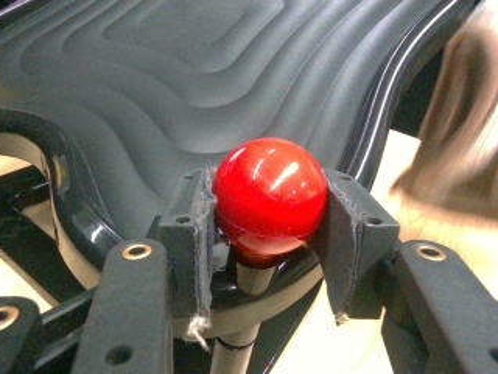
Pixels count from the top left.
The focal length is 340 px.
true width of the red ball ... 3.2 cm
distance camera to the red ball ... 8.5 cm
